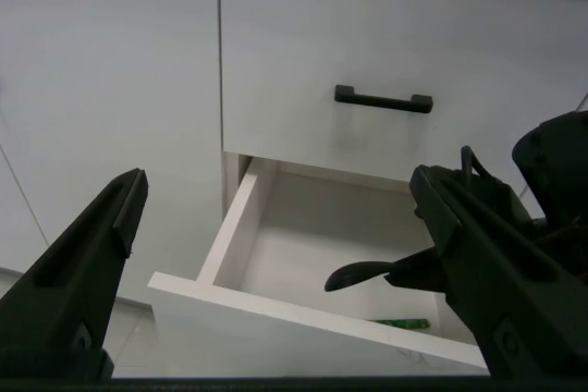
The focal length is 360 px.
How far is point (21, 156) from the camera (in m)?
0.579
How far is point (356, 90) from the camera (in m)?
0.395
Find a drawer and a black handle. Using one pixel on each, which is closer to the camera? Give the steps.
Drawer: at (250, 320), depth ≈ 31.9 cm
Black handle: at (420, 105), depth ≈ 37.1 cm
Depths: 31.9 < 37.1
Closer to the camera: drawer
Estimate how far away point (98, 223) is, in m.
0.101
